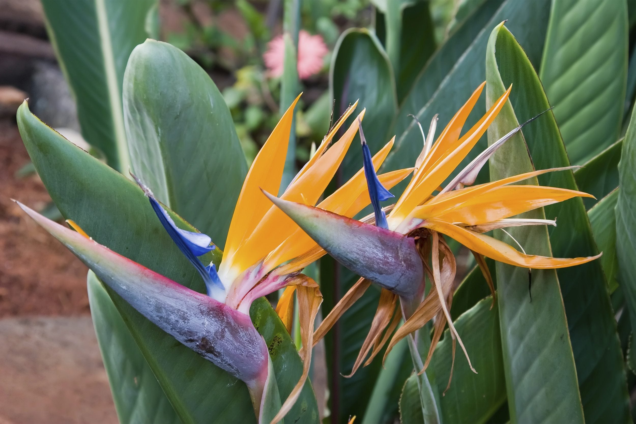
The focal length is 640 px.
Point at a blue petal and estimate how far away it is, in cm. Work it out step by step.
Pixel: (189, 245)
Edge pixels: (134, 175), (223, 296)
Apparent size = √((223 − 134)² + (296 − 175)²) = 150 px
Real size ≈ 7.9 cm
Depth = focal length × real size / apparent size = 640 × 7.9 / 150 = 33.7 cm
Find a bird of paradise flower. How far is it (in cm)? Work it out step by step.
Pixel: (422, 230)
Edge pixels: (315, 334), (521, 126)
Apparent size = √((521 − 315)² + (334 − 126)²) = 293 px
Real size ≈ 16.6 cm
Depth = focal length × real size / apparent size = 640 × 16.6 / 293 = 36.3 cm
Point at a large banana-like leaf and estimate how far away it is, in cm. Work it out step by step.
Pixel: (182, 136)
Edge pixels: (146, 41), (224, 243)
Apparent size = √((224 − 146)² + (243 − 41)²) = 217 px
Real size ≈ 16.3 cm
Depth = focal length × real size / apparent size = 640 × 16.3 / 217 = 48.1 cm
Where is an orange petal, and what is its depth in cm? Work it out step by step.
Pixel: (252, 191)
Edge pixels: (221, 279), (299, 94)
Apparent size = √((299 − 221)² + (279 − 94)²) = 201 px
Real size ≈ 11.5 cm
Depth = focal length × real size / apparent size = 640 × 11.5 / 201 = 36.6 cm
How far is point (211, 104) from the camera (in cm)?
48.5
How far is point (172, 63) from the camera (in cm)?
45.8
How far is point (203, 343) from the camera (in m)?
0.348
